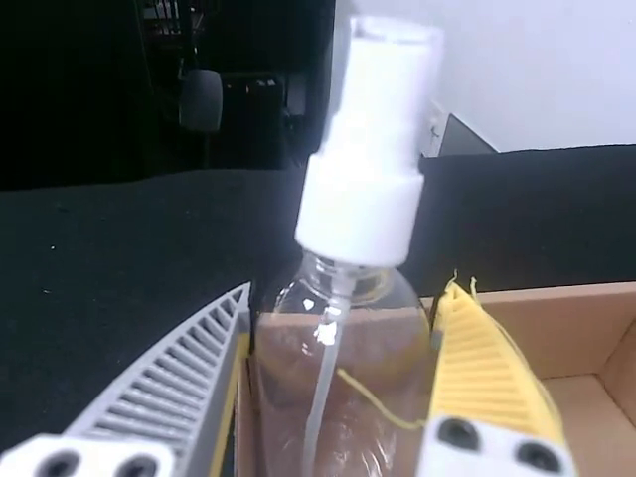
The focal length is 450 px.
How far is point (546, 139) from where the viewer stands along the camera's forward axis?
0.936 m

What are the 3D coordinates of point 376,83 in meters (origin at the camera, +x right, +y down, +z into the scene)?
(0.014, -0.029, 0.089)

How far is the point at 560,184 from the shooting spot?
1.241 feet

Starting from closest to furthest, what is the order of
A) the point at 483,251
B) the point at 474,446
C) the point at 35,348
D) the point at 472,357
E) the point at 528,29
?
the point at 474,446
the point at 472,357
the point at 35,348
the point at 483,251
the point at 528,29

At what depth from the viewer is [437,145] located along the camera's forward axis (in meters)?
1.346

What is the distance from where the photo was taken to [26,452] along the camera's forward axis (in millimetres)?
69

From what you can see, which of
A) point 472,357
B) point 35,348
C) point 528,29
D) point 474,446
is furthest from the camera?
point 528,29

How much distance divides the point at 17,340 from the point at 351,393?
211mm

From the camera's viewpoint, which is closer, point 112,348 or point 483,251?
point 112,348

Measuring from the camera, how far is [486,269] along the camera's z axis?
0.950 ft

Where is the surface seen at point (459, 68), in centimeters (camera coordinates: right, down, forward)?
(40.4, -43.5, 119.9)

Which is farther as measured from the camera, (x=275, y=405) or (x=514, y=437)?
(x=275, y=405)

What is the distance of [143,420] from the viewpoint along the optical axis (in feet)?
0.269

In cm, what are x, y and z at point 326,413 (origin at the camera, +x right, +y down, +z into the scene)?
(0.4, 4.1, 10.2)

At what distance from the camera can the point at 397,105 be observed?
9.0cm

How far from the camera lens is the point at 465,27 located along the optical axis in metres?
1.158

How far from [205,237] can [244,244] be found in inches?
1.16

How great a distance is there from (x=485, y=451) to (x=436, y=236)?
25.6cm

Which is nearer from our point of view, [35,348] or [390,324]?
[390,324]

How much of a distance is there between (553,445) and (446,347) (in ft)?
0.097

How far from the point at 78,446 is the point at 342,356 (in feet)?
0.167

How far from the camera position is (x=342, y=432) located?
0.103 m
